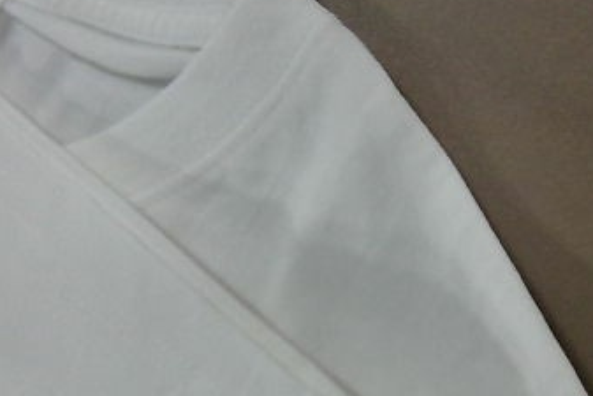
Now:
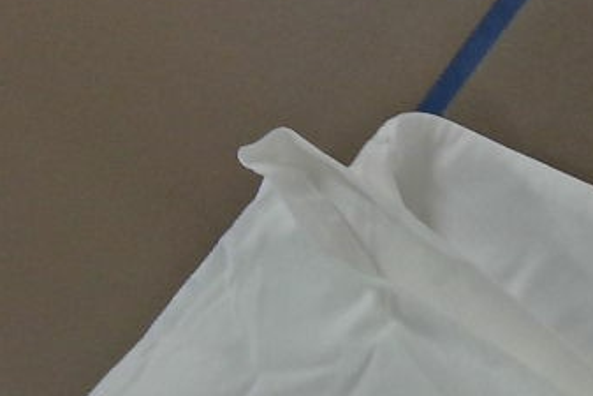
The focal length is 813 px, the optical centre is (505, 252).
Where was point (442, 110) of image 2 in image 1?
out of view
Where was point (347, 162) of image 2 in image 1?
out of view
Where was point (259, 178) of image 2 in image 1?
out of view
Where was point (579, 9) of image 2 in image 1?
out of view
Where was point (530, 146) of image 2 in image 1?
out of view
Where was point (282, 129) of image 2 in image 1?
out of view
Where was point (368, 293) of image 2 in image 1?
out of view
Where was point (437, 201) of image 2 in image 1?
out of view
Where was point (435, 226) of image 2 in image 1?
out of view
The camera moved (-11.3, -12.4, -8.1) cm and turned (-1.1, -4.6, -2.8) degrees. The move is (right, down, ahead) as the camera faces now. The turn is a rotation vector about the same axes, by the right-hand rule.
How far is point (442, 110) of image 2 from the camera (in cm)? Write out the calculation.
Same point in image 1: out of view, so can't triangulate
Depth by eye ~ 31.9 cm
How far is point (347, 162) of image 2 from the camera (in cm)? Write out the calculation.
Same point in image 1: out of view, so can't triangulate
Depth by eye ~ 32.8 cm
